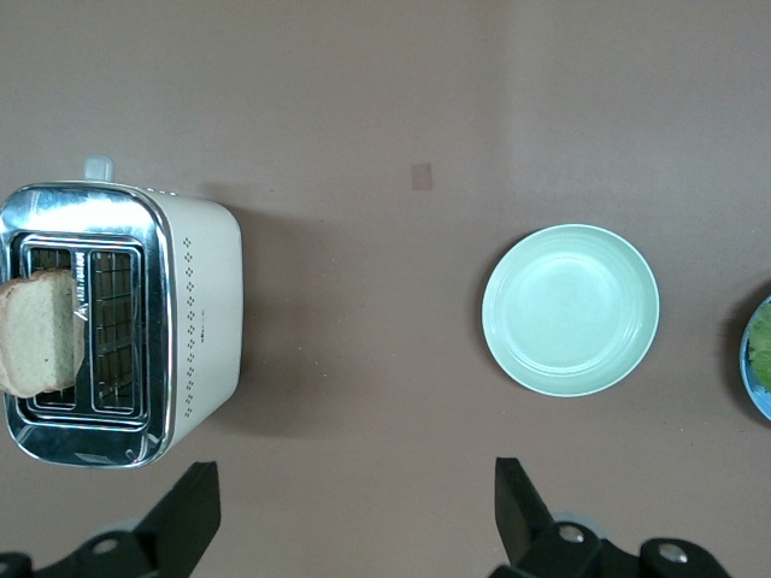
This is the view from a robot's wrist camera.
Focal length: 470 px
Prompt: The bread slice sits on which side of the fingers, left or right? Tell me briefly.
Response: Going by the photo, left.

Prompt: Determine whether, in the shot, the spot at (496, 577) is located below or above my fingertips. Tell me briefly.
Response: The spot at (496, 577) appears below the fingertips in the shot.

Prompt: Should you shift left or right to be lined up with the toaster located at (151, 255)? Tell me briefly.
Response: left

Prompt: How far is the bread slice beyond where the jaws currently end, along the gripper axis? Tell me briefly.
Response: Close to 21.9 centimeters.

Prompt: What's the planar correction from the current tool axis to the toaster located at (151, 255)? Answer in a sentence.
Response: Go 18.5 centimeters left and 7.5 centimeters up.

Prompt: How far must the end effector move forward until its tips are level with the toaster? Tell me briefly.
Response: Something like 22.3 centimeters.

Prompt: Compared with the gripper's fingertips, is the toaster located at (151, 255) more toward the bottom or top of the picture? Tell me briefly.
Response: The toaster located at (151, 255) is closer to the top edge than the gripper's fingertips.

